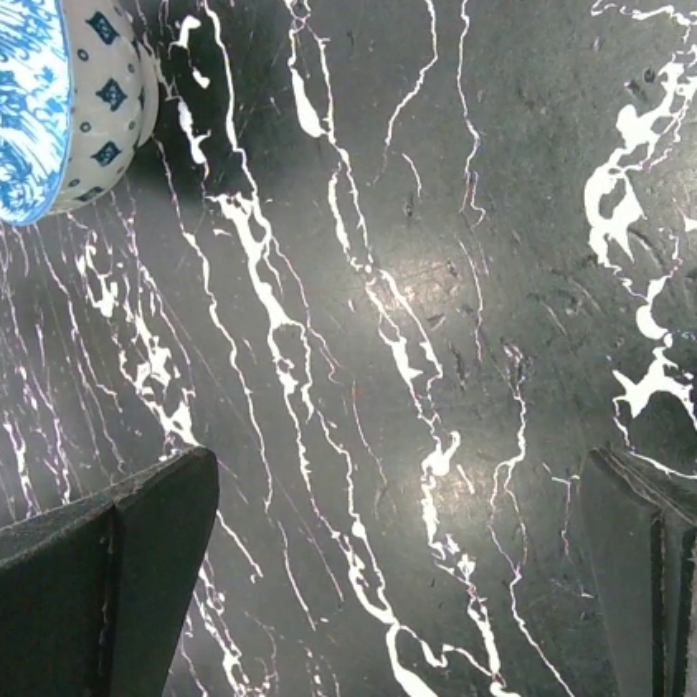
[INFO] fingertip plane to the blue bowl @ (0, 40) (centimeters): 22.8
[INFO] sideways offset of the blue bowl @ (0, 40) from fingertips (centimeters; count right as positive): -18.5
